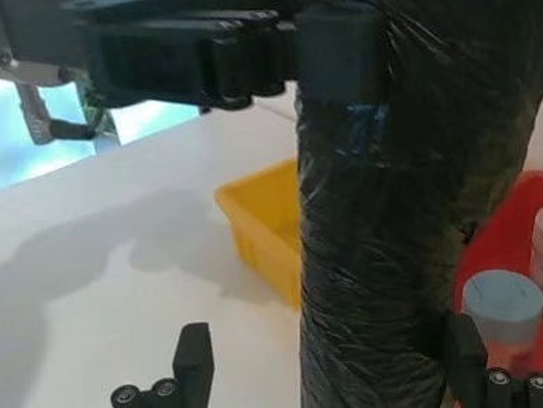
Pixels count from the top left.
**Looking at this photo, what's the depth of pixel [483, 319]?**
33.1 cm

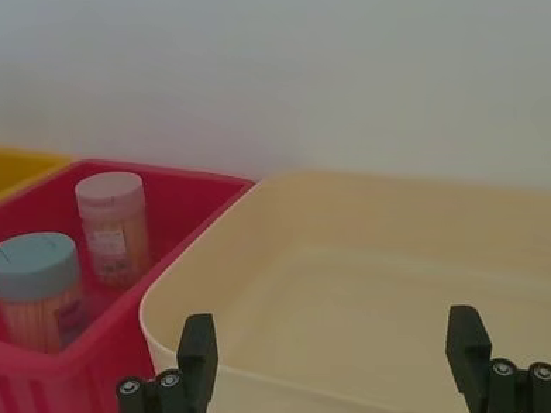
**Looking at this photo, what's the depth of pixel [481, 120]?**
41.1 cm

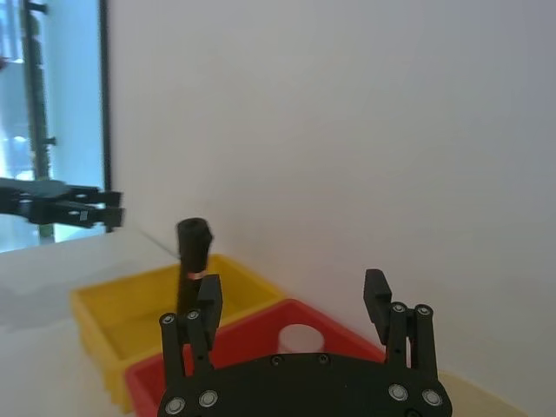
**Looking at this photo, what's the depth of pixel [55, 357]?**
42.8 cm

